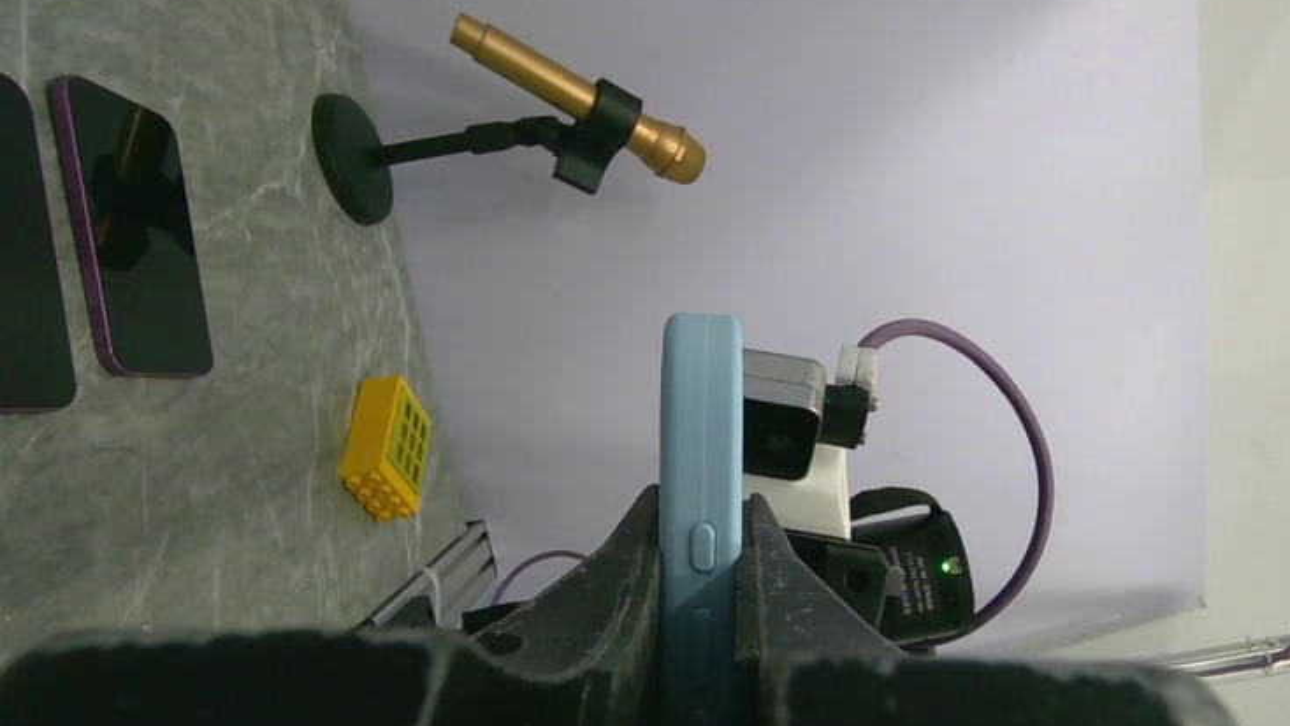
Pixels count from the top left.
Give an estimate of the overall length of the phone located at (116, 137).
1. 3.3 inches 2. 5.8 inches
2
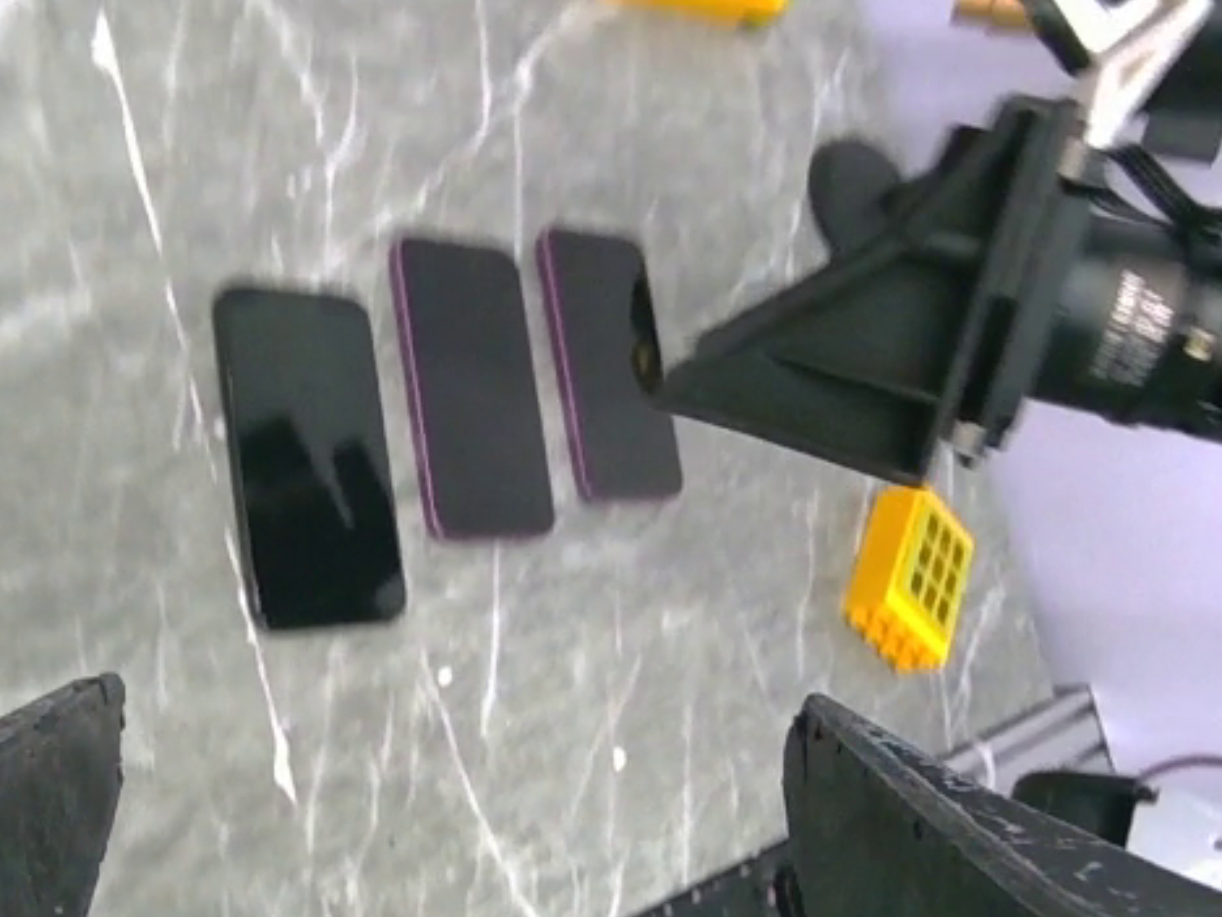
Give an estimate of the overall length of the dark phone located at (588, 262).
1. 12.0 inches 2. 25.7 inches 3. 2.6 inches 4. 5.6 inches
4
